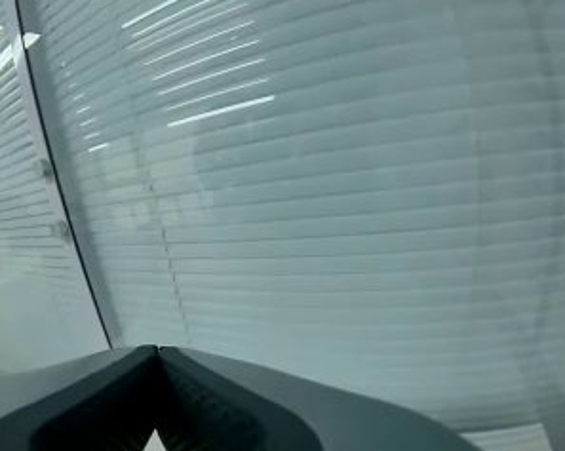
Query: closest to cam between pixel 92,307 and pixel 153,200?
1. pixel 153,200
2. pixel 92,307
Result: 1
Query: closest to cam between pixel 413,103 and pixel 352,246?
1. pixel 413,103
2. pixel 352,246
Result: 1
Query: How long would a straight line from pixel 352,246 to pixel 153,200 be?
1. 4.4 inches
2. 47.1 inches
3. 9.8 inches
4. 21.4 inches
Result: 3
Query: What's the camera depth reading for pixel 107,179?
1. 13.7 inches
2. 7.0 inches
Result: 1
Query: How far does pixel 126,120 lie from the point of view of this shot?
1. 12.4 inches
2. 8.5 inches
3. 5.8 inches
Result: 1
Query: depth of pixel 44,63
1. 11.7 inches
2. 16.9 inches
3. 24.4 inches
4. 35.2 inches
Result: 1
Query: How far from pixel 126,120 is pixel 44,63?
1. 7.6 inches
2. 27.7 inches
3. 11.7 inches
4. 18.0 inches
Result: 1
